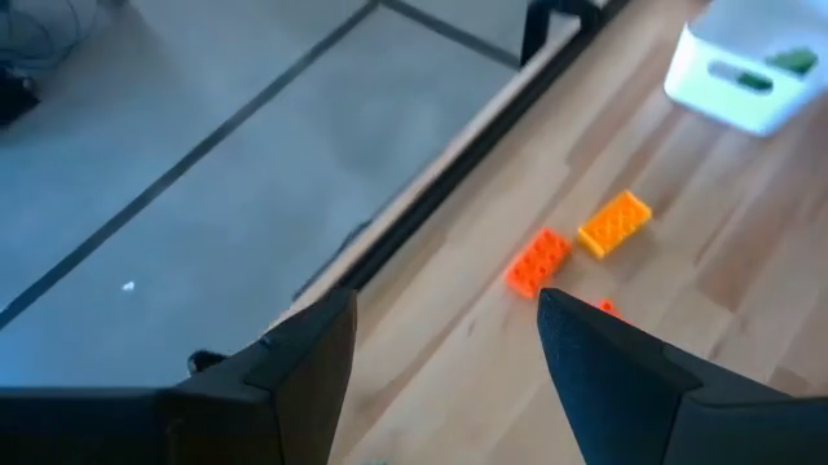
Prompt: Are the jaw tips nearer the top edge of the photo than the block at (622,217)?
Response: no

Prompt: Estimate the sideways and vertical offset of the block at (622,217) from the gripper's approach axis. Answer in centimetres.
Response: right by 18.3cm, down by 6.2cm

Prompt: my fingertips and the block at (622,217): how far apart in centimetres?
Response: 34.1cm

